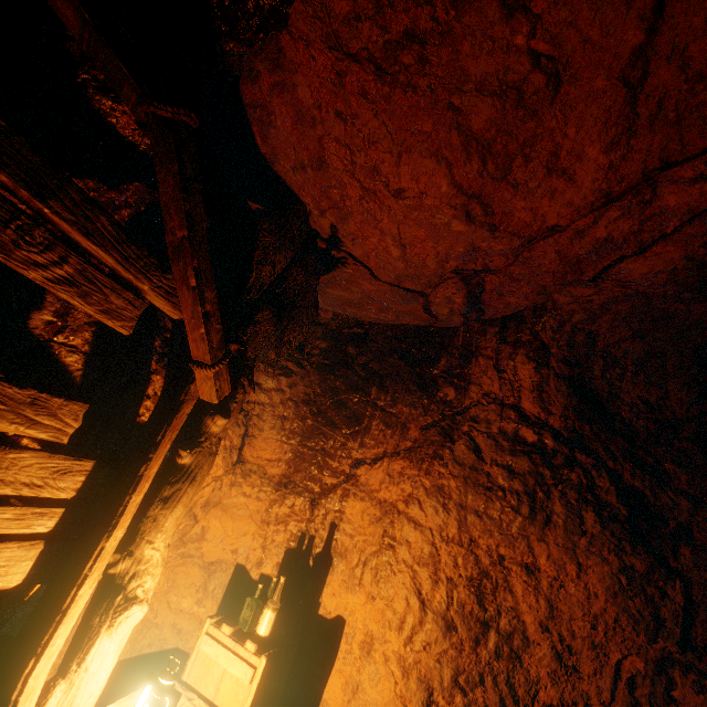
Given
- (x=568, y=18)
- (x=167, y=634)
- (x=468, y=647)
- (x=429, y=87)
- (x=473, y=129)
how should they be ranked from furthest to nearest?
(x=167, y=634) → (x=468, y=647) → (x=473, y=129) → (x=429, y=87) → (x=568, y=18)

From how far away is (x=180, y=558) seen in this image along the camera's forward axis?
3.91 m

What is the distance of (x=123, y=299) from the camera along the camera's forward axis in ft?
7.08

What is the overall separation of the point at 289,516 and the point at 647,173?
420cm

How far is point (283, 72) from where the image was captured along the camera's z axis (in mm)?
2215

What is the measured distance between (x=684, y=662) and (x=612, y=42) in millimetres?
4278

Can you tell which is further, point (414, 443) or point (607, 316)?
point (414, 443)

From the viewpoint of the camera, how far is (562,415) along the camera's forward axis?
3.39 metres

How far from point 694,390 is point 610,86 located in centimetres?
291

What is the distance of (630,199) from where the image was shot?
203cm

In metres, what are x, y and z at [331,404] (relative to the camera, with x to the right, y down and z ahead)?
(-0.28, 0.66, 4.55)

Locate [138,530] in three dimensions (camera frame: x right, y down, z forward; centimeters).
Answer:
(-153, 126, 252)

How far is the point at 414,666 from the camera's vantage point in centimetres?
298

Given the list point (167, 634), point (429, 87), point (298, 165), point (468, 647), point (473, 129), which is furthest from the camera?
point (167, 634)

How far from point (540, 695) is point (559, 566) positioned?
3.28ft

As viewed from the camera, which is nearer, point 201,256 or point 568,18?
point 568,18

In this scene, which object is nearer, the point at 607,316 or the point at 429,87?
the point at 429,87

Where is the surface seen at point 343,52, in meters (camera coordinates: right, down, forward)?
(-0.06, -1.63, 1.91)

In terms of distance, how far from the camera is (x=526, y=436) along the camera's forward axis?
3.44 m

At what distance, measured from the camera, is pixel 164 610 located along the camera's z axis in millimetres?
3732

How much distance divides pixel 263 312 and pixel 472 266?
1898 millimetres

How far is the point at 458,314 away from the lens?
392 cm

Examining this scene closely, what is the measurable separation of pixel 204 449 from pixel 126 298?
1.25 meters
